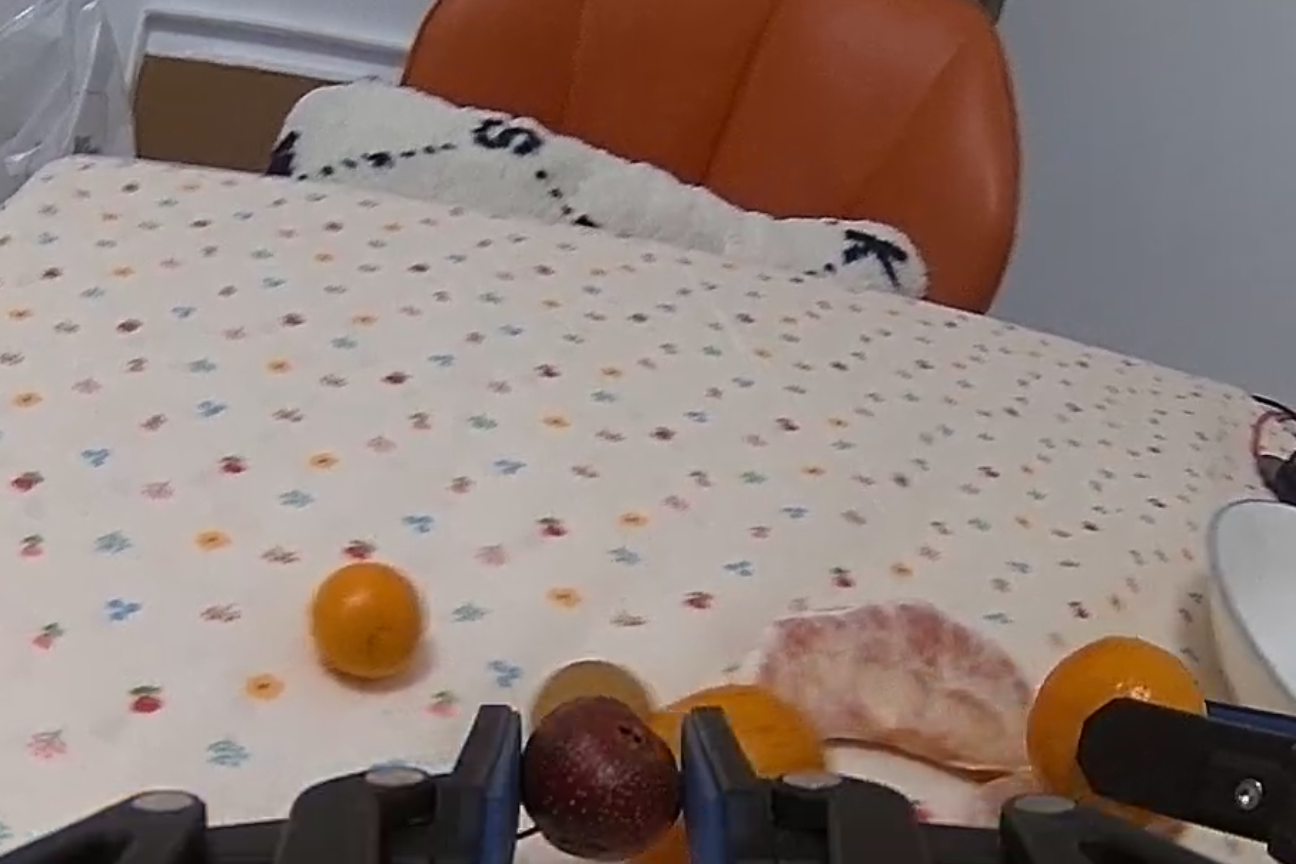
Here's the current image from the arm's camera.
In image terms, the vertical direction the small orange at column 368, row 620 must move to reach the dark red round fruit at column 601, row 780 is down.
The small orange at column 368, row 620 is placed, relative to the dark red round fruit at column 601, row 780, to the left in this shot.
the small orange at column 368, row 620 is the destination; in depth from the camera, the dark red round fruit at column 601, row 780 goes farther
